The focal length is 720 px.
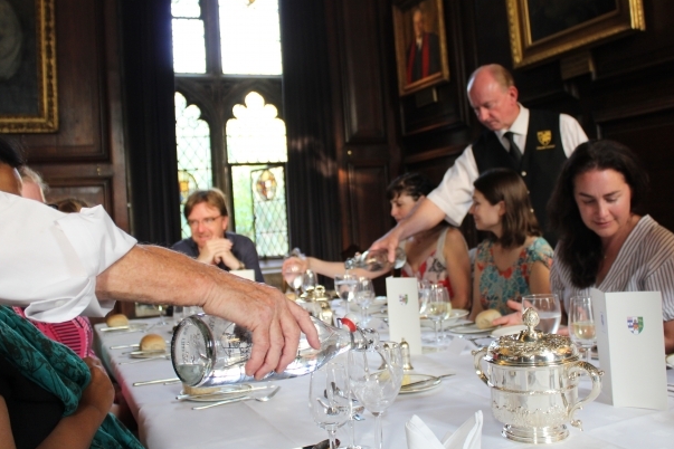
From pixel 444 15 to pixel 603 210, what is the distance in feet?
12.8

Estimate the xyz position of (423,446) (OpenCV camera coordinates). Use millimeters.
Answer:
(119, 306, 986)

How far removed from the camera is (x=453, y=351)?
2.12m

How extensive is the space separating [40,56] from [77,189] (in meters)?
1.10

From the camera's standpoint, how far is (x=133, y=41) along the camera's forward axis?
6171 millimetres

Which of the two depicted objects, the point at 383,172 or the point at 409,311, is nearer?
the point at 409,311

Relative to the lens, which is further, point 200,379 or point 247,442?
point 247,442

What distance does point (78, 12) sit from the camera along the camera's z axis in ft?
19.4

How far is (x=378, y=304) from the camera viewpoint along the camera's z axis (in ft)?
11.3

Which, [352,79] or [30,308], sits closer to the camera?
[30,308]

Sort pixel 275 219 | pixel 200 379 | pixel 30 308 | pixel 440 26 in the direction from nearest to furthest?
pixel 30 308, pixel 200 379, pixel 440 26, pixel 275 219

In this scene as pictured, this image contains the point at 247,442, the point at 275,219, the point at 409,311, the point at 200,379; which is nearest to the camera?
the point at 200,379

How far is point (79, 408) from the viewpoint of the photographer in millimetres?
1479

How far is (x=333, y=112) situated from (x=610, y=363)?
5.54 meters

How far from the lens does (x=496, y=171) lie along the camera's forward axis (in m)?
3.36

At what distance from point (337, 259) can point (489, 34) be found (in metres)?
2.60

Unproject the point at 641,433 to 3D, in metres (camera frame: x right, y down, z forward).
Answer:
(0.53, 0.36, 1.24)

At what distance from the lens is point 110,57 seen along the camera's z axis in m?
6.02

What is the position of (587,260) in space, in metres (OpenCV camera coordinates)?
(0.87, 0.13, 2.48)

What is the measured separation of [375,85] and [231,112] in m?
1.68

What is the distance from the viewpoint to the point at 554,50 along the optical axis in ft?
15.1

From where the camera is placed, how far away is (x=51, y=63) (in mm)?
5778

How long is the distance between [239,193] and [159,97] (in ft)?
5.14
